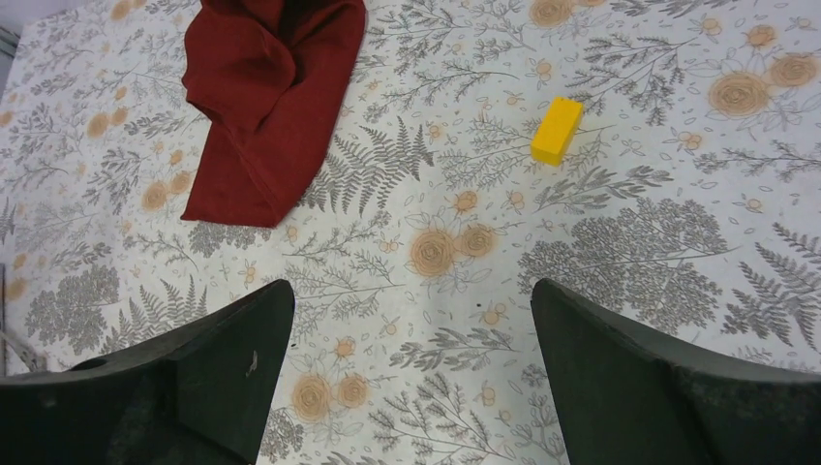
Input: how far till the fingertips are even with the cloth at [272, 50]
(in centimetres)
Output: 37.0 cm or so.
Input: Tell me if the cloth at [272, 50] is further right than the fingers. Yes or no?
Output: no
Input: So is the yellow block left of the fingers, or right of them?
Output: Right, judging by the image.
